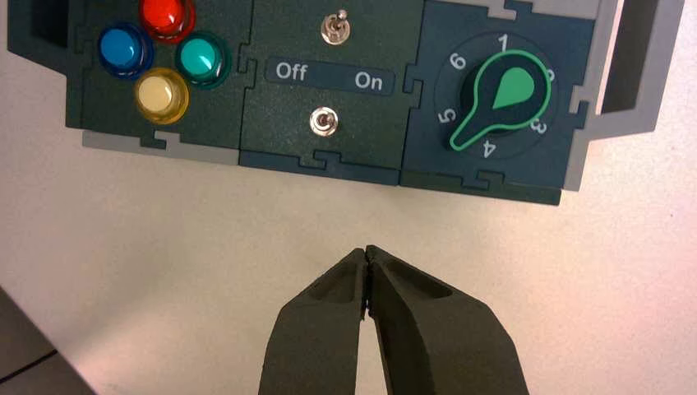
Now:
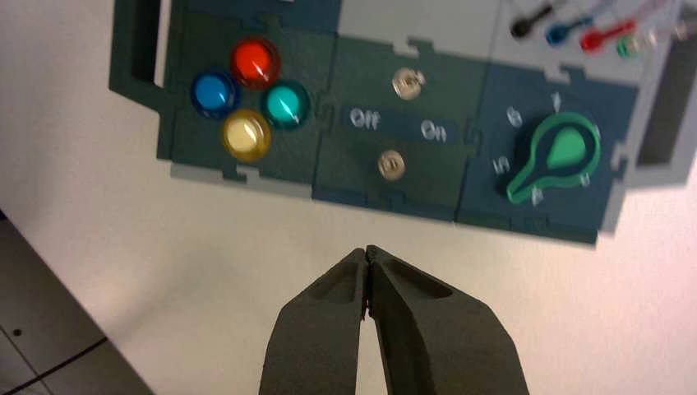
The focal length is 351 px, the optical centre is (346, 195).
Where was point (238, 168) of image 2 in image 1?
[157, 134]
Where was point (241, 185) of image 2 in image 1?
[160, 153]
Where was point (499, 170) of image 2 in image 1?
[445, 123]
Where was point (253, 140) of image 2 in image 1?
[169, 100]
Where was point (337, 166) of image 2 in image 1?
[264, 126]
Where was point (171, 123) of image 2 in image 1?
[79, 87]
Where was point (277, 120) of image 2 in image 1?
[194, 77]
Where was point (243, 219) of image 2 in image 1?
[188, 202]
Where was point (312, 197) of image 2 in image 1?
[240, 164]
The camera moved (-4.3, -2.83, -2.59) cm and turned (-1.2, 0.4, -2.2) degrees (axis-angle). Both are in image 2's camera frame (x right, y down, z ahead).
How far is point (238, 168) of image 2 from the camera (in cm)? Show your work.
Same point in image 1: (157, 134)
Lens distortion: small
Corrected for the turn = (157, 134) rotated by (1.2, -0.4, 2.2) degrees = (156, 119)
Shift in x = 156 - 238 = -82 px
Pixels from centre = 156 - 346 = -190 px
Depth = (focal length * move right - pixels from centre * move ahead) / shift = (351 * (-4.3) - (-190) * (-2.59)) / (-82) = (-1509.3 - 492.1) / (-82) = -2001.4 / (-82) = 24.4 cm
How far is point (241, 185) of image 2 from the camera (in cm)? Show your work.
Same point in image 1: (160, 153)
Lens distortion: small
Corrected for the turn = (160, 153) rotated by (1.2, -0.4, 2.2) degrees = (158, 138)
Shift in x = 158 - 241 = -83 px
Pixels from centre = 158 - 346 = -188 px
Depth = (focal length * move right - pixels from centre * move ahead) / shift = (351 * (-4.3) - (-188) * (-2.59)) / (-83) = (-1509.3 - 486.92) / (-83) = -1996.22 / (-83) = 24.1 cm
